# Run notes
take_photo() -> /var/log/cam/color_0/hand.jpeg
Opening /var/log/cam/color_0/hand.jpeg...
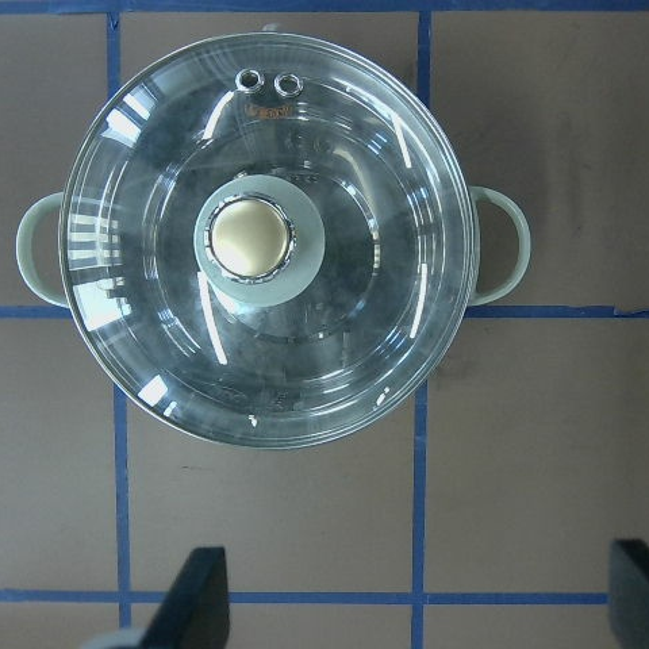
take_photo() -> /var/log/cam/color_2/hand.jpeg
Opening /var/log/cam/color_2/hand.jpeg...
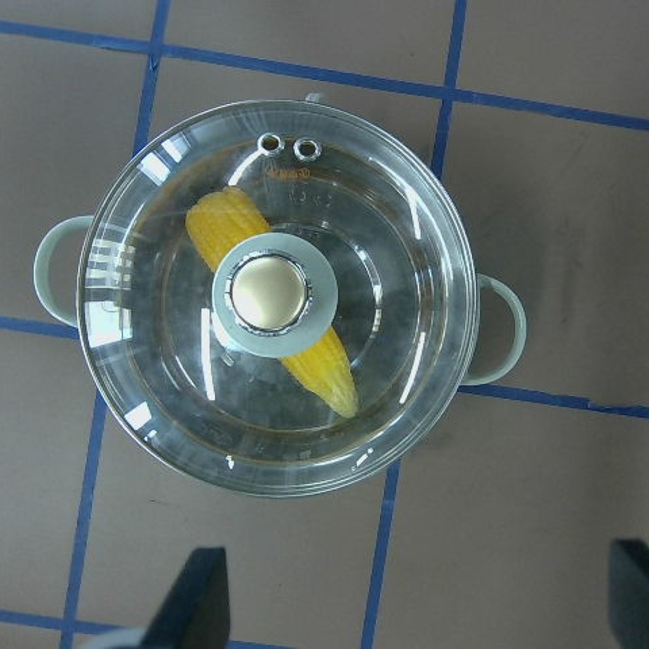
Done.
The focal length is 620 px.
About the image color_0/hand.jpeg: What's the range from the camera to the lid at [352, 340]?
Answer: ~43.2 cm.
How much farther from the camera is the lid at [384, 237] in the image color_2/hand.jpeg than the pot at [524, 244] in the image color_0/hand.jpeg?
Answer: 5.9 cm.
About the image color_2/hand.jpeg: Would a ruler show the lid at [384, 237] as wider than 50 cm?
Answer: No.
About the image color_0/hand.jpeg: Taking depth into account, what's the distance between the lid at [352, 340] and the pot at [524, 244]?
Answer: ~13.5 cm.
